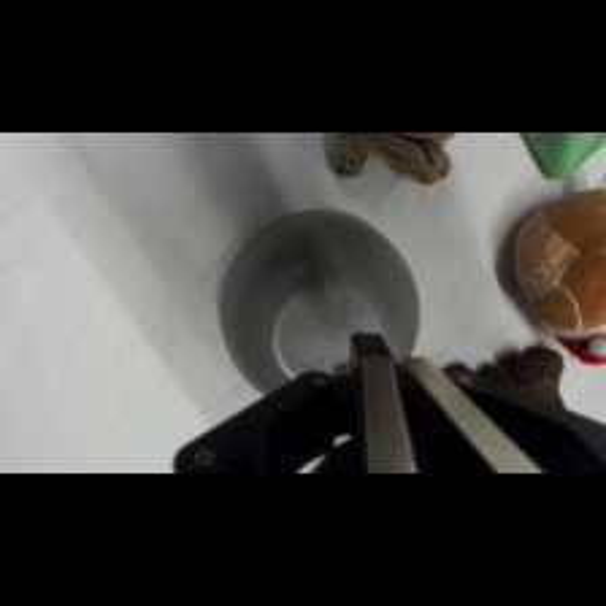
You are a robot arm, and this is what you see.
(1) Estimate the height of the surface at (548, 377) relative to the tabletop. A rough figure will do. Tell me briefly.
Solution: Measured up from the tabletop, the surface at (548, 377) is at 3 centimetres.
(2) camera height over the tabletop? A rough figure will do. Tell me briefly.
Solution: The lens's height over the tabletop is 28 centimetres.
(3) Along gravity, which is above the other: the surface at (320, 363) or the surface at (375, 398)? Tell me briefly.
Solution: Of the surface at (320, 363) and the surface at (375, 398), the surface at (375, 398) is higher.
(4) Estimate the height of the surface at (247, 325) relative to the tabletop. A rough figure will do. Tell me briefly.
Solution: Measured up from the tabletop, the surface at (247, 325) is at 5 centimetres.
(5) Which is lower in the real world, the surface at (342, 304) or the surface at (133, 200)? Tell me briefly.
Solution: Of the surface at (342, 304) and the surface at (133, 200), the surface at (133, 200) is lower.
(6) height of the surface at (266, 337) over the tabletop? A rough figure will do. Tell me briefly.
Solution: Relative to the tabletop, the height of the surface at (266, 337) is 6 centimetres.
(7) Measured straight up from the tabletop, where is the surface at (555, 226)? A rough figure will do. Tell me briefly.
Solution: The surface at (555, 226) is 5 centimetres above the tabletop.
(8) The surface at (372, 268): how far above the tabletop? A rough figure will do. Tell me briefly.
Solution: Relative to the tabletop, the height of the surface at (372, 268) is 4 centimetres.
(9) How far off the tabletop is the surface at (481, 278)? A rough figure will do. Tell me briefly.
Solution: Measured up from the tabletop, the surface at (481, 278) is at 0 centimetres.
